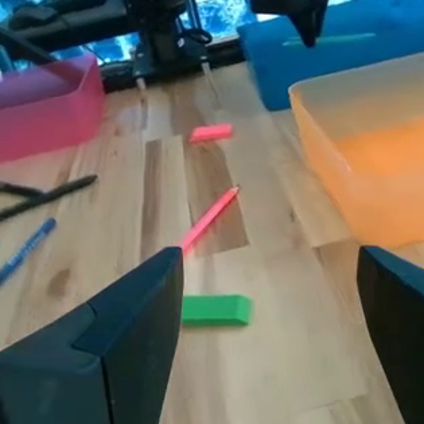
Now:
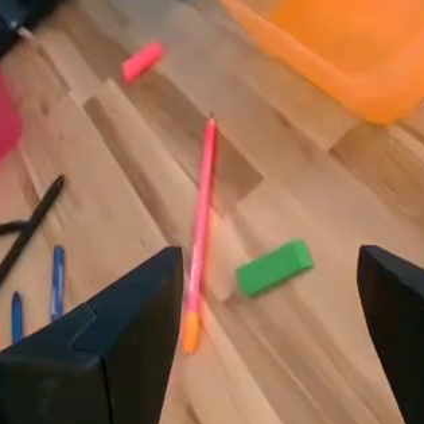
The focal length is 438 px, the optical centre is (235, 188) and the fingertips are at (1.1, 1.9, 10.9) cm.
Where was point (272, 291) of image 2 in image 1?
[199, 329]
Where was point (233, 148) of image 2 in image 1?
[239, 214]
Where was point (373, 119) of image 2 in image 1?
[363, 238]
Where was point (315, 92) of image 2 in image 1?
[329, 205]
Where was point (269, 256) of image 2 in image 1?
[215, 297]
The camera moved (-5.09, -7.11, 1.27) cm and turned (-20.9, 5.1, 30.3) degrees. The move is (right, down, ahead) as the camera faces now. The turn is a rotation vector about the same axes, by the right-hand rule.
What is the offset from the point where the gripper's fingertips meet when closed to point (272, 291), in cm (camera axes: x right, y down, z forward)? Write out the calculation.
Match in image 1: (199, 329)
Lens distortion: small
Without the rotation = (199, 329) rotated by (20.9, -5.1, -30.3) degrees = (196, 181)
Shift in y = 181 - 291 = -110 px
Pixels from centre = 181 - 188 = -7 px
Depth = (focal length * move down - pixels from centre * move ahead) / shift = (438 * (-7.11) - (-7) * 1.27) / (-110) = (-3114.18 - (-8.89)) / (-110) = -3105.29 / (-110) = 28.2 cm
Right of the camera = (x - centre x) * depth / focal length = (272 - 235) * 28.2 / 438 = 2.4 cm
Down from the camera = (y - centre y) * depth / focal length = (291 - 188) * 28.2 / 438 = 6.6 cm
Offset = (right, down, depth) - fingertips = (2.4, 6.6, 28.2) - (1.1, 1.9, 10.9) = (1.3, 4.7, 17.3) cm
Would the fingertips close on that exact spot? no
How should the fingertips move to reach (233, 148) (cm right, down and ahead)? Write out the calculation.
Match in image 1: (239, 214)
Lens distortion: small
Without the rotation = (239, 214) rotated by (20.9, -5.1, -30.3) degrees = (171, 62)
Shift in y = 62 - 148 = -86 px
Pixels from centre = 62 - 188 = -126 px
Depth = (focal length * move down - pixels from centre * move ahead) / shift = (438 * (-7.11) - (-126) * 1.27) / (-86) = (-3114.18 - (-160.02)) / (-86) = -2954.16 / (-86) = 34.4 cm
Right of the camera = (x - centre x) * depth / focal length = (233 - 235) * 34.4 / 438 = -0.2 cm
Down from the camera = (y - centre y) * depth / focal length = (148 - 188) * 34.4 / 438 = -3.1 cm
Offset = (right, down, depth) - fingertips = (-0.2, -3.1, 34.4) - (1.1, 1.9, 10.9) = (-1.3, -5.0, 23.5) cm
Would the fingertips close on that exact spot? no
